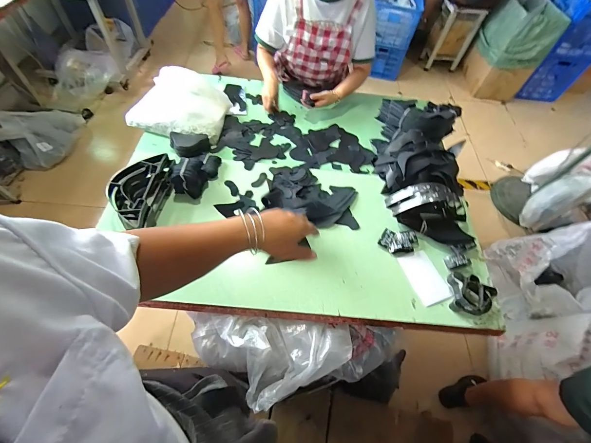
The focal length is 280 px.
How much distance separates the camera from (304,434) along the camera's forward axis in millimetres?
1159

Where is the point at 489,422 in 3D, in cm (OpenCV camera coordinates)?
(86.6, 90.0, 127.4)

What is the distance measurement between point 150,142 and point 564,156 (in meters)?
2.323

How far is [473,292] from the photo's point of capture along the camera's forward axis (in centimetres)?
83.4

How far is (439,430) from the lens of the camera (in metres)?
1.126

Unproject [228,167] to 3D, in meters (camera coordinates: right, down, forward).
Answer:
(-0.236, -0.190, 1.004)

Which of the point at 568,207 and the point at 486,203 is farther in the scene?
the point at 486,203

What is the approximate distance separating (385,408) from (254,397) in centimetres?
66.8

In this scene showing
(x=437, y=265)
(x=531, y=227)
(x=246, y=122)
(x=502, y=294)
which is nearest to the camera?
(x=437, y=265)

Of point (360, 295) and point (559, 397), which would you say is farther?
point (559, 397)

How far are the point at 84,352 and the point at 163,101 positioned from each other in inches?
43.17

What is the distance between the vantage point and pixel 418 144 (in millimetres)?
1006

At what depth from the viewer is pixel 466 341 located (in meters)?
1.416

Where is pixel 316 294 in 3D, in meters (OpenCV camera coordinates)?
(0.058, 0.205, 0.797)

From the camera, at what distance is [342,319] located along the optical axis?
2.558 feet

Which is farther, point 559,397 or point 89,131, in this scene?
point 89,131

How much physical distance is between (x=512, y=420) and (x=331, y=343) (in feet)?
3.530

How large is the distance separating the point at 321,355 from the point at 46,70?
240.1 centimetres

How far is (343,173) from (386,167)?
157 millimetres

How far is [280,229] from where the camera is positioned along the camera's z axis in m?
0.448

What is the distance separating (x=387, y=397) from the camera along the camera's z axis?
119.8cm

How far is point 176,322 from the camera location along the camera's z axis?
1437 mm

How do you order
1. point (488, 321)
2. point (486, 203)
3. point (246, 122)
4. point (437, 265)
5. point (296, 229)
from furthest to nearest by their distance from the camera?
point (486, 203) > point (246, 122) > point (437, 265) > point (488, 321) > point (296, 229)
